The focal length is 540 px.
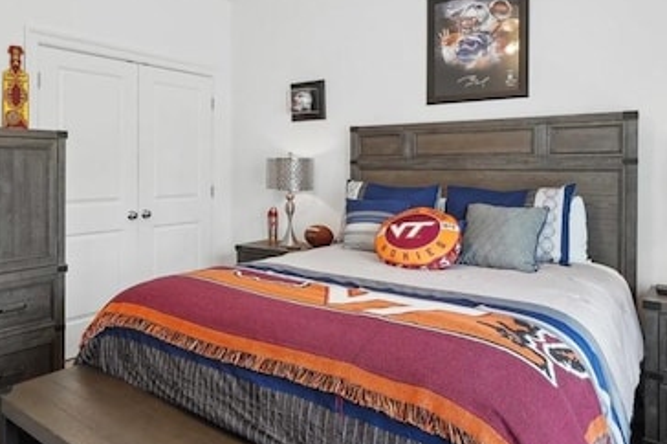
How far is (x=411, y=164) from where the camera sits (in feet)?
12.0

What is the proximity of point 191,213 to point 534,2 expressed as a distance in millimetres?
2820

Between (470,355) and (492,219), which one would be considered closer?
(470,355)

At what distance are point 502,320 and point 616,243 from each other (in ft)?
5.31

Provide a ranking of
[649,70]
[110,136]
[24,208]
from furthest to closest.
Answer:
[110,136] → [649,70] → [24,208]

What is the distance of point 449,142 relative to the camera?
11.6ft

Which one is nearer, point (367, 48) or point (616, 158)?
point (616, 158)

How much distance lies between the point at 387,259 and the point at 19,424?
174cm

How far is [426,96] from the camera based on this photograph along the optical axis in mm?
3649

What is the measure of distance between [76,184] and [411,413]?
284 centimetres

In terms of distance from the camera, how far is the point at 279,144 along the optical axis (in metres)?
4.31

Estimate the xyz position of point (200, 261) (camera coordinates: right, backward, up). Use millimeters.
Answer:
(-1135, -4464, -327)

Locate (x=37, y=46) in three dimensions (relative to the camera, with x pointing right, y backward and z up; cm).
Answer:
(-185, -303, 110)

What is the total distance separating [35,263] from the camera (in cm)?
261

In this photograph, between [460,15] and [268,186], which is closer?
[460,15]

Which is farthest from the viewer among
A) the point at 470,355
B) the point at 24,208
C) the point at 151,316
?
the point at 24,208

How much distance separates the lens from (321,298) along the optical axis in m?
1.96

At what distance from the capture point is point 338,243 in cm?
372

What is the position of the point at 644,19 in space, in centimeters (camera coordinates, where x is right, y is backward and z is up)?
(157, -301, 106)

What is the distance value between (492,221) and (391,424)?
5.39 ft

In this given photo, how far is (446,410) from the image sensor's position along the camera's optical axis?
4.46 feet

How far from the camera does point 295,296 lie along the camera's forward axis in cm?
196

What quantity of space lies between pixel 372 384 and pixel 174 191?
3085 mm
